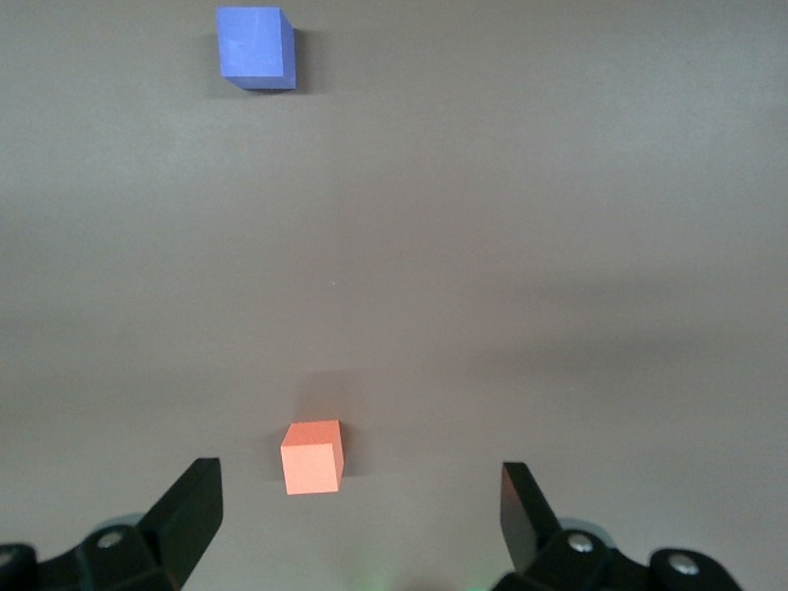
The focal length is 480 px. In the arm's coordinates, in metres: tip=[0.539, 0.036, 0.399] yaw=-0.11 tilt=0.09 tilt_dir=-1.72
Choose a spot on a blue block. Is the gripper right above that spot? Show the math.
Blue block: pixel (255, 36)
Where the gripper would land: (385, 278)
Gap right in the image ≈ -0.117 m
Gap up in the image ≈ 0.243 m
Image right, in the arm's axes = (cos(yaw), sin(yaw)) = (cos(-0.11), sin(-0.11)) = (0.994, -0.110)
Image up, in the arm's axes = (-sin(yaw), cos(yaw)) = (0.110, 0.994)
Move = gap right × image right + gap up × image up = -0.117 × (0.994, -0.110) + 0.243 × (0.110, 0.994) = (-0.090, 0.254) m
Goal = tip + move = (0.539, 0.036) + (-0.090, 0.254) = (0.449, 0.290) m
Length of the move = √((-0.090)² + 0.254²) = 0.269 m
Lined up (within 0.02 m)? 0.269 ≥ 0.02, so no
